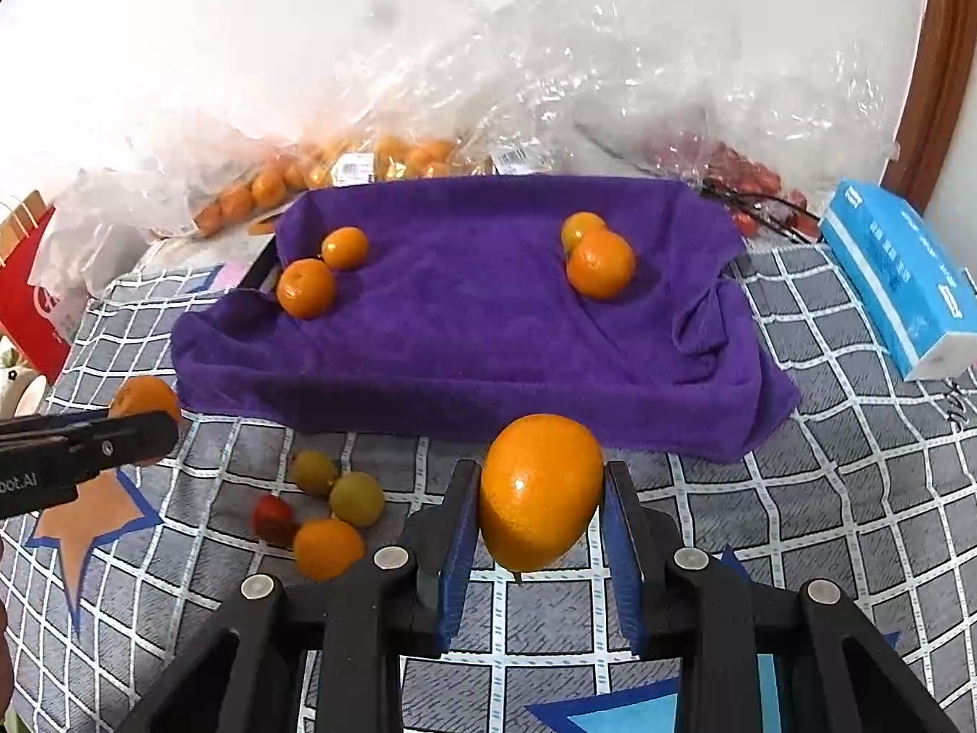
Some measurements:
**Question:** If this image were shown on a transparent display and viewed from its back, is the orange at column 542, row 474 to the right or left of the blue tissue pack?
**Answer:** Right

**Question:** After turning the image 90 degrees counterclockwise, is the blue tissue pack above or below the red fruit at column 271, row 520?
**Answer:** Above

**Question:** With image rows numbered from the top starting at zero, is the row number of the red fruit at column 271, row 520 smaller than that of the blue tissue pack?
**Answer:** No

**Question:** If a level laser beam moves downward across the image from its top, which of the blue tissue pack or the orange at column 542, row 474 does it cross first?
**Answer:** The blue tissue pack

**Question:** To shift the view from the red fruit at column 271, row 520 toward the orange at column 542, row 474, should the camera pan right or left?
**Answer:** Right

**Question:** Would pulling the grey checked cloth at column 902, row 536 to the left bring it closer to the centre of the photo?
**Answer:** Yes

